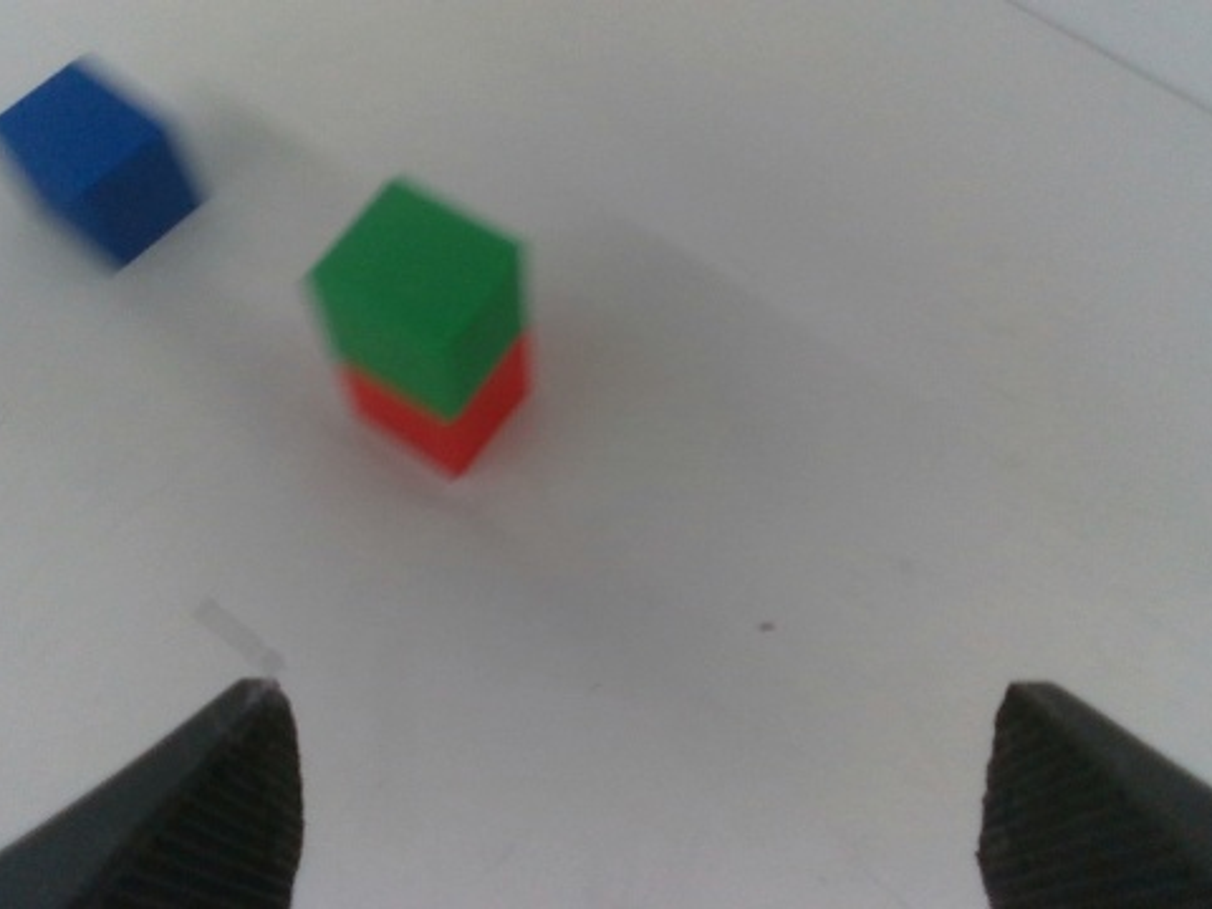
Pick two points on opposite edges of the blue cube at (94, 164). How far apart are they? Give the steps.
Physical size ≈ 5.4 cm
Opposite edges: (43, 206), (153, 117)
Size in pixels = √((153 − 43)² + (206 − 117)²) = 141 px
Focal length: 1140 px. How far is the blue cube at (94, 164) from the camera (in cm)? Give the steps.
Distance from the camera = focal length × physical size ÷ size in pixels = 1140 × 5.4 ÷ 141 = 43.7 cm
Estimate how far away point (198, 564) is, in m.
0.425
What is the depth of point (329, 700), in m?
0.406
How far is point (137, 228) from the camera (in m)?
0.466
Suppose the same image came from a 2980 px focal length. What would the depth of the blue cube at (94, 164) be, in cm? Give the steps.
Distance from the camera = focal length × physical size ÷ size in pixels = 2980 × 5.4 ÷ 141 = 114.1 cm
